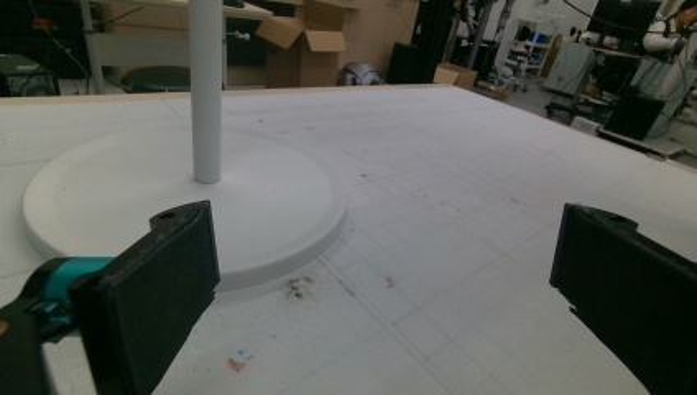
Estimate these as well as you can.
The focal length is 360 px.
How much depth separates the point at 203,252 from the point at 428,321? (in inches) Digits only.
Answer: 4.4
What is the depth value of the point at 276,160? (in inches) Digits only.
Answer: 12.4
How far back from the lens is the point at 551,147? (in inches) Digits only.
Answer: 21.8
